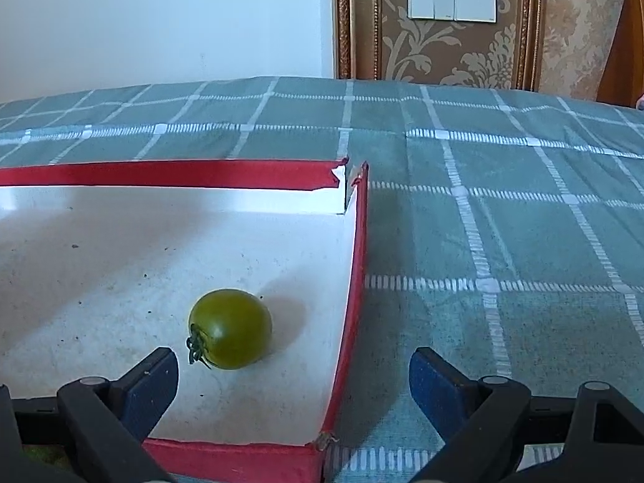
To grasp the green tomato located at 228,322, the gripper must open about 0.034 m.
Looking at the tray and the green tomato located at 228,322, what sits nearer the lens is the green tomato.
